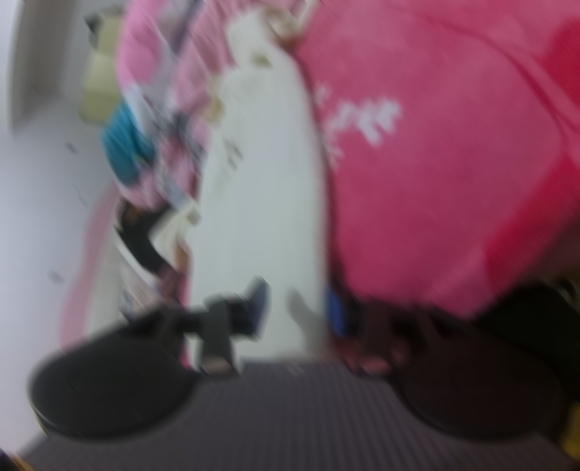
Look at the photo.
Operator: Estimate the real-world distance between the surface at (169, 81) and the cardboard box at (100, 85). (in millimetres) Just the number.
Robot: 1849
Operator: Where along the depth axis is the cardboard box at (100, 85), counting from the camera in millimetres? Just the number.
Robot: 1675
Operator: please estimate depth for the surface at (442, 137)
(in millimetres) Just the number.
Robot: 100
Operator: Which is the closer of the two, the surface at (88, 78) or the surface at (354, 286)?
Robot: surface at (354, 286)
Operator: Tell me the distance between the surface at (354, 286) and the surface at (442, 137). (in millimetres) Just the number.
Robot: 85
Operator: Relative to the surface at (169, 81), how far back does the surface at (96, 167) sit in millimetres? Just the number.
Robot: 1069
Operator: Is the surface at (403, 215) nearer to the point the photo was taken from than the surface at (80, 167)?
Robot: Yep
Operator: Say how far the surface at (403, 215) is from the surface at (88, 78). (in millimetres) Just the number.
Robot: 2714
